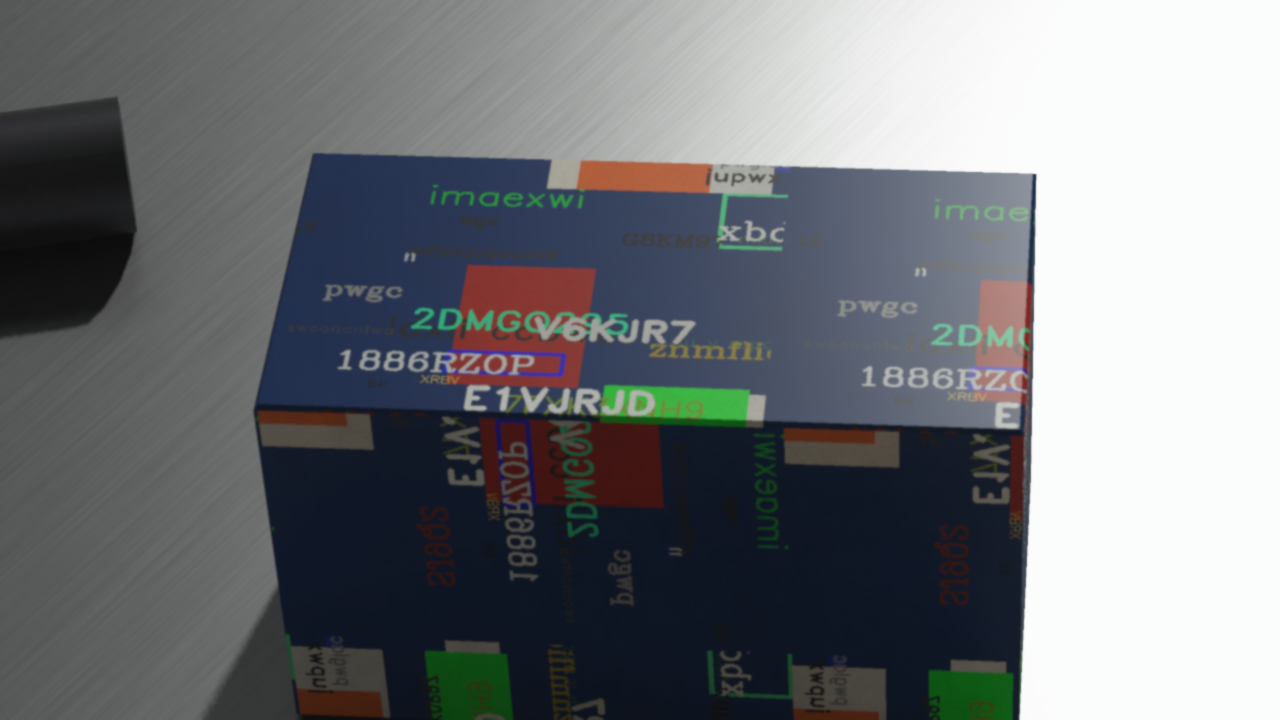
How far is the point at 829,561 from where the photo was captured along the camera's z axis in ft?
2.489

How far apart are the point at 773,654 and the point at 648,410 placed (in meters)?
0.058

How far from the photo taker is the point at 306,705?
2.610 feet

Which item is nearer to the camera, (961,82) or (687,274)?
(687,274)

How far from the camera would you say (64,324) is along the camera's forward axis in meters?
0.877

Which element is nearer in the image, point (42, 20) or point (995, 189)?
point (995, 189)

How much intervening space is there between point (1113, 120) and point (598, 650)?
7.54 inches

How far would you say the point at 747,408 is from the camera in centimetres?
74.1

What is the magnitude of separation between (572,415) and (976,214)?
0.083m

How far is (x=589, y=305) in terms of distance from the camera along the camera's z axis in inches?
29.99

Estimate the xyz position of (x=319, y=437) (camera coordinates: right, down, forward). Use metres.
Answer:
(-0.053, 0.013, 0.750)

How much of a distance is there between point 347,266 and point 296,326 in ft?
0.055

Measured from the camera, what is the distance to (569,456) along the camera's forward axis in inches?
29.44

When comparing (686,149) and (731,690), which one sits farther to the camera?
(686,149)

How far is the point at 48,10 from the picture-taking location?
0.950m

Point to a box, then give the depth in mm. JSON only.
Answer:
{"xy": [652, 440], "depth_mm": 743}

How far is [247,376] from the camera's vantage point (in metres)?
0.864

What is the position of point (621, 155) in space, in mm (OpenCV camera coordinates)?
(-4, -41, 907)
